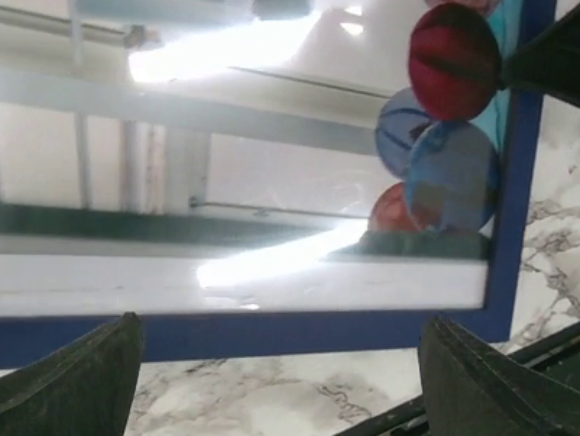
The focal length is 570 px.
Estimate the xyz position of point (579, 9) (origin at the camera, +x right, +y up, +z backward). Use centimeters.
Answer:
(13.5, 9.7, -26.5)

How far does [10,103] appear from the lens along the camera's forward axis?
0.229 meters

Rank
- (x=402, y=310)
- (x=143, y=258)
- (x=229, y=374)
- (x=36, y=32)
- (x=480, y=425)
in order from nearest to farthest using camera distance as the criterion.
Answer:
1. (x=480, y=425)
2. (x=36, y=32)
3. (x=143, y=258)
4. (x=229, y=374)
5. (x=402, y=310)

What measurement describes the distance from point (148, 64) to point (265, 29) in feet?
0.186

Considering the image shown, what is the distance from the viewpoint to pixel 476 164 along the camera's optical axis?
12.65 inches

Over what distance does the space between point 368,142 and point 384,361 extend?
123 millimetres

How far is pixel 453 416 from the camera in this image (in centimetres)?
11.3

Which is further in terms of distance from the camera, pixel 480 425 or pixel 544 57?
pixel 544 57

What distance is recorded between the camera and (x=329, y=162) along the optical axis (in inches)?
11.30

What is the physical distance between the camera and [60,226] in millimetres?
240

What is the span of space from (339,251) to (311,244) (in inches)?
0.65

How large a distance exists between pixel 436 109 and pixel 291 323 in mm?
138

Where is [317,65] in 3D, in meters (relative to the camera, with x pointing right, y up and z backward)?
(0.013, 0.073, -0.279)

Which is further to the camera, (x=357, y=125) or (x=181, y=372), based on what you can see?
(x=357, y=125)

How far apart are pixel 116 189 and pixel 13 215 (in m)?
0.042

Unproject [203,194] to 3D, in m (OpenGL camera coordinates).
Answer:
(-0.040, 0.010, -0.264)

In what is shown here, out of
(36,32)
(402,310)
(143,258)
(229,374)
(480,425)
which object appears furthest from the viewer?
(402,310)

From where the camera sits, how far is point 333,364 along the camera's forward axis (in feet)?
0.997

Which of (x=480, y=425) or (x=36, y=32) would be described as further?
(x=36, y=32)

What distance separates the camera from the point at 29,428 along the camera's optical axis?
8.5 cm

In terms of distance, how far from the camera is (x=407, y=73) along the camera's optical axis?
29.8 cm

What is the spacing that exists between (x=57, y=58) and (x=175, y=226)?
0.274 ft

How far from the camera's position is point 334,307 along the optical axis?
298 millimetres
